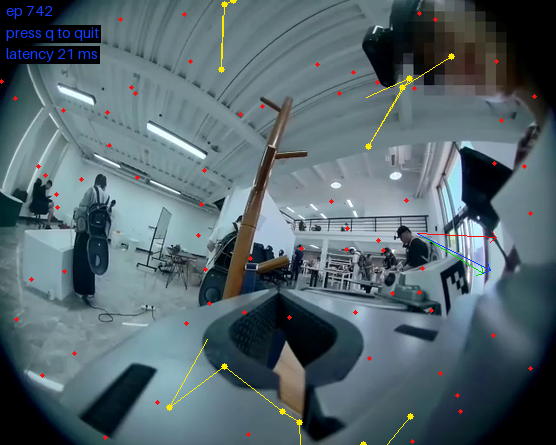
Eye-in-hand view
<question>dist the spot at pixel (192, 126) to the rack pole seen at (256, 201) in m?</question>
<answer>2.69</answer>
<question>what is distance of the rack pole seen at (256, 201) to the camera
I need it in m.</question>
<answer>0.26</answer>
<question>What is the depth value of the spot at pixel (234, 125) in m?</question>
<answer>1.58</answer>
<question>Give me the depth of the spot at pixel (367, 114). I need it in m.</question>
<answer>1.16</answer>
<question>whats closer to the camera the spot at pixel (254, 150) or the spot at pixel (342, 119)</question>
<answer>spot at pixel (342, 119)</answer>
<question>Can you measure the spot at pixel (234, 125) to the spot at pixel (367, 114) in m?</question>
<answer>1.79</answer>
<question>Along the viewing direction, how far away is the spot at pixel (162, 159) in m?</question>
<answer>2.83</answer>
